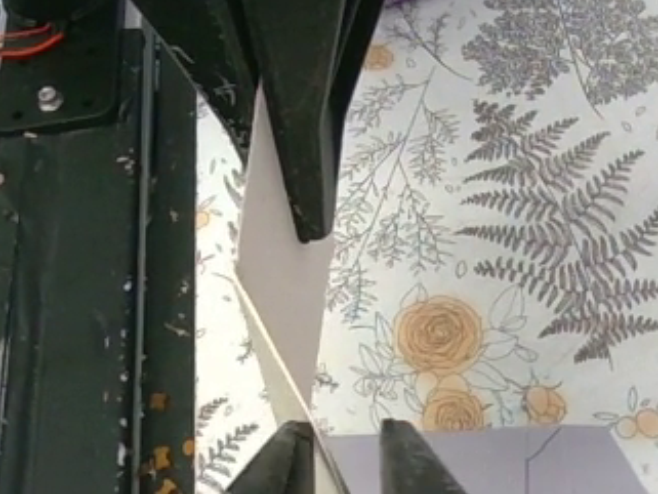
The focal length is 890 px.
Not the pixel distance, the real one: how far is the surface at [7, 89] from the surface at [447, 66]?
Answer:
24.9 centimeters
Which of the two, the surface at [46, 195] or the surface at [288, 326], is further from the camera?
Answer:
The surface at [46, 195]
What's the z-distance of the surface at [7, 89] from the camera?
Answer:
51.8 centimeters
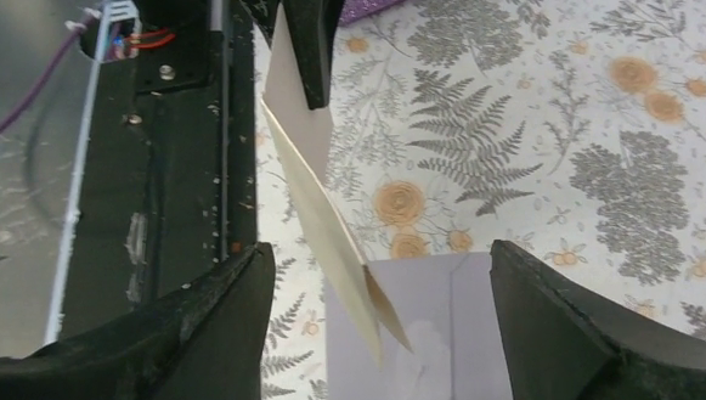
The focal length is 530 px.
Not the pixel distance, the real one: how far is the surface at [44, 178] from the surface at [495, 187]?
Answer:
38.7 centimeters
Which of the two, the surface at [201, 150] or the surface at [605, 200], is further from the camera?
Answer:
The surface at [201, 150]
What's the z-distance of the surface at [44, 178] from the camera?
Answer:
47.3 centimeters
